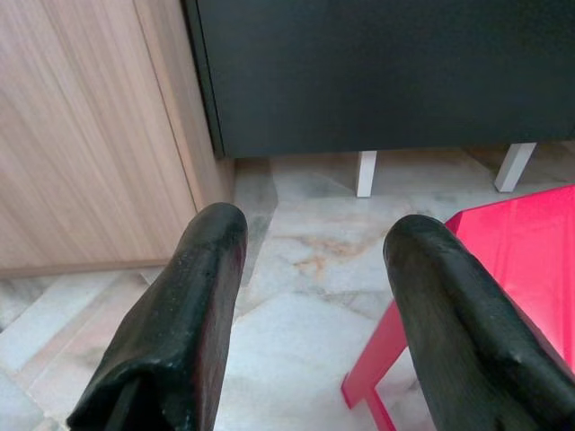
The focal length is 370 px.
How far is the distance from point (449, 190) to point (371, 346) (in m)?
0.673

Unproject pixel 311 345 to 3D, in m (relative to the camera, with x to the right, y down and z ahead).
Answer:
(0.045, 0.257, 0.716)

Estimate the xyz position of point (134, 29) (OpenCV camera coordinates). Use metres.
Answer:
(-0.191, -0.231, 0.452)

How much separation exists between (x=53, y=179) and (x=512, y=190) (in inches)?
43.10

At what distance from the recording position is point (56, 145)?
0.562 meters

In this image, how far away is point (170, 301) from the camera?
6.2 centimetres

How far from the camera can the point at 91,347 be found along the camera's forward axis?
72.7 centimetres

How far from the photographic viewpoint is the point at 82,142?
562 mm

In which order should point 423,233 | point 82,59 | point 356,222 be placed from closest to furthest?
1. point 423,233
2. point 82,59
3. point 356,222

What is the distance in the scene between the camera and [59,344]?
28.93 inches

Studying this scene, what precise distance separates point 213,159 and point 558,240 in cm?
62.8

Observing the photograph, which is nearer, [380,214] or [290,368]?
[290,368]

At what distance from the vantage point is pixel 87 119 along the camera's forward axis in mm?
535

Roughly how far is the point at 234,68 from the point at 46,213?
431 mm

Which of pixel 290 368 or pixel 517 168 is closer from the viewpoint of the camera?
pixel 290 368

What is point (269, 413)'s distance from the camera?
2.057 ft

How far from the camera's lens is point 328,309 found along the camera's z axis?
0.771 meters

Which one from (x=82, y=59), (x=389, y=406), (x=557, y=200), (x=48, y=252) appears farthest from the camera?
(x=48, y=252)

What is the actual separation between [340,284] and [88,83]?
0.606 metres

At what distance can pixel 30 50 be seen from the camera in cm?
46.4

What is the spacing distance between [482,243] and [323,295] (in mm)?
525

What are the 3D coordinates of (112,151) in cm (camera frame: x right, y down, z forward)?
(-27.6, -10.0, 57.4)

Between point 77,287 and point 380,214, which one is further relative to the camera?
point 380,214
